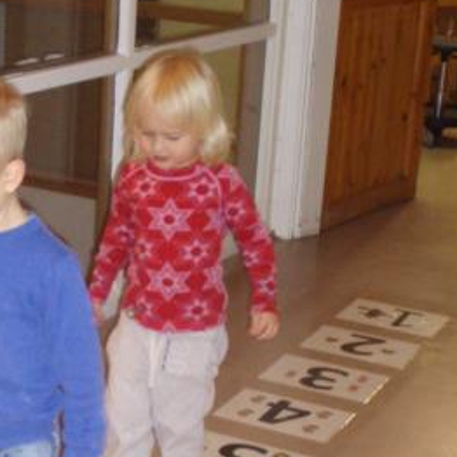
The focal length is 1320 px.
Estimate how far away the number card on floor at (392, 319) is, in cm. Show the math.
Opposite edges: (342, 309), (442, 330)
Real size ≈ 35.6 cm
Apparent size = √((442 - 342)² + (330 - 309)²) = 102 px
Depth = focal length · real size / apparent size = 1320 · 35.6 / 102 = 460.7 cm
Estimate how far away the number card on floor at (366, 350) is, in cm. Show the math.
Opposite edges: (310, 334), (414, 359)
Real size ≈ 34.8 cm
Apparent size = √((414 - 310)² + (359 - 334)²) = 107 px
Depth = focal length · real size / apparent size = 1320 · 34.8 / 107 = 429.3 cm
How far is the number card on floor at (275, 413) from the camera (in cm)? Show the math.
Opposite edges: (226, 401), (343, 430)
Real size ≈ 34.3 cm
Apparent size = √((343 - 226)² + (430 - 401)²) = 121 px
Depth = focal length · real size / apparent size = 1320 · 34.3 / 121 = 374.2 cm
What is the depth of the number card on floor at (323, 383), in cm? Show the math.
Opposite edges: (269, 365), (379, 393)
Real size ≈ 34.5 cm
Apparent size = √((379 - 269)² + (393 - 365)²) = 114 px
Depth = focal length · real size / apparent size = 1320 · 34.5 / 114 = 399.5 cm
